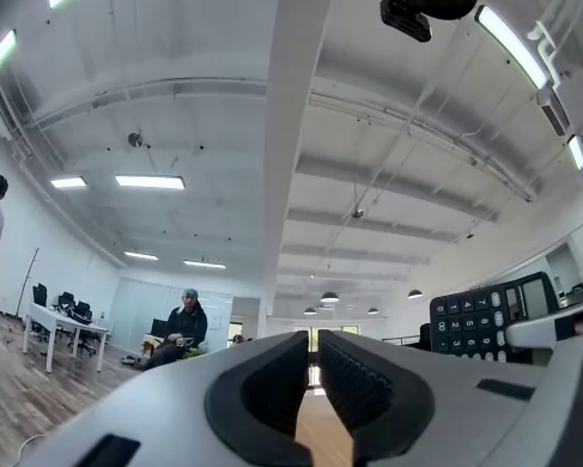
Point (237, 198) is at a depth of 397 cm.
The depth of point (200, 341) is 202 cm.
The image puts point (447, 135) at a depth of 190 cm.
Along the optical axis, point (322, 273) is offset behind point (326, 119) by 387 cm.
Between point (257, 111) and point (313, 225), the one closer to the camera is point (257, 111).
